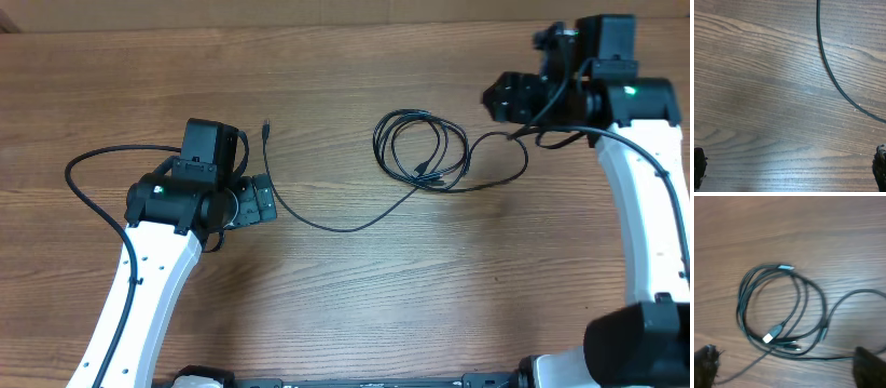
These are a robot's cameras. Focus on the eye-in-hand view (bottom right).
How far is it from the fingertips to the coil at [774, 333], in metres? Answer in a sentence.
Measured at the fingertips, my distance to the coil at [774, 333] is 0.246 meters.
